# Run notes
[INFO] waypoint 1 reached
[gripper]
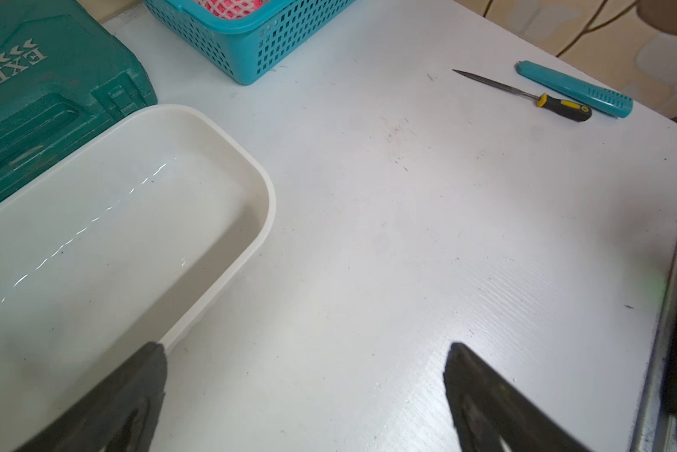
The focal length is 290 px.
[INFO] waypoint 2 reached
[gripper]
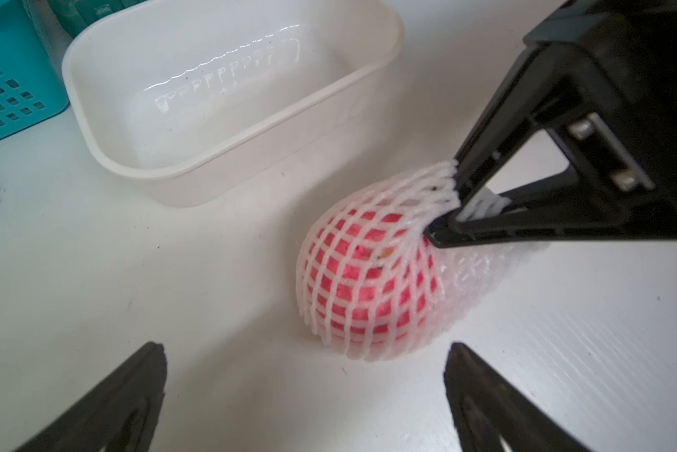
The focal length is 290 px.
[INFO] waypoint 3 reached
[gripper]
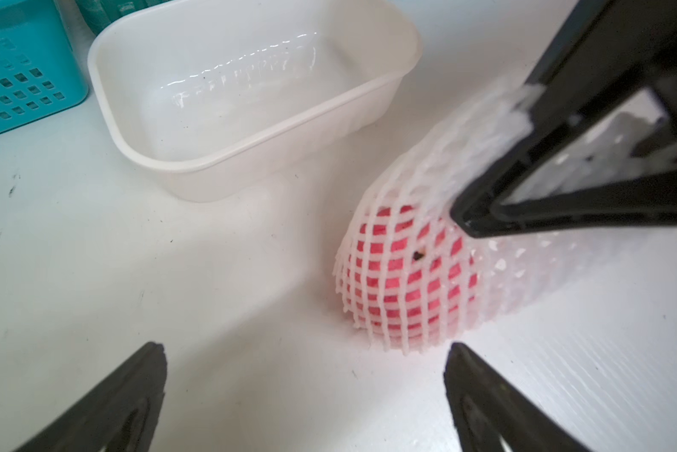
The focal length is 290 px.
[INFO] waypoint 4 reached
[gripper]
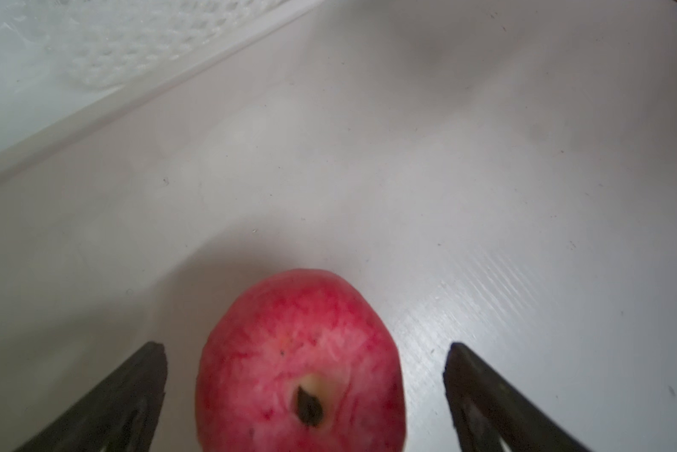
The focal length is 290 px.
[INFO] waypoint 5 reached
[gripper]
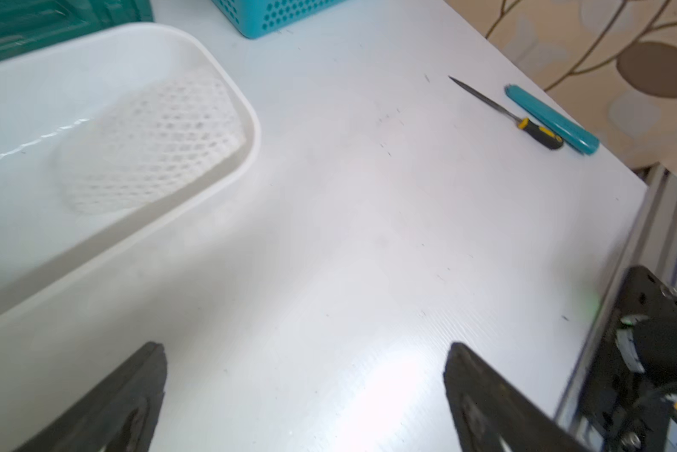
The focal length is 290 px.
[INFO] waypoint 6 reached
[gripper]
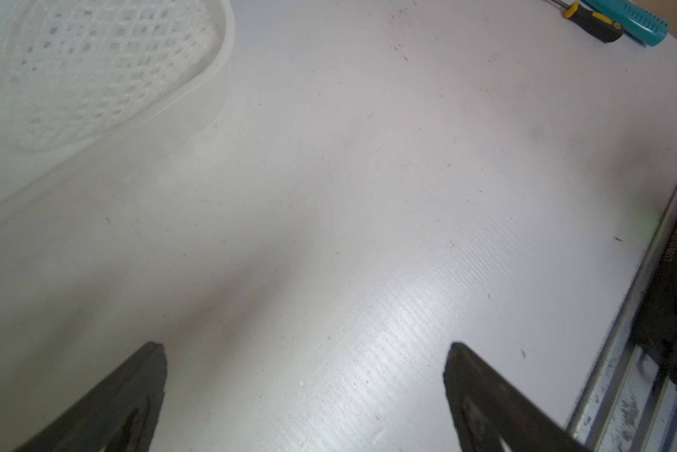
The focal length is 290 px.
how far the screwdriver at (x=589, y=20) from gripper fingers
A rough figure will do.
~0.44 metres.
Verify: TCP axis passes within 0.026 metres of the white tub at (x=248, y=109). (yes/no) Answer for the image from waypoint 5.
No.
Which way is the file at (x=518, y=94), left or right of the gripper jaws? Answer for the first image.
Right.
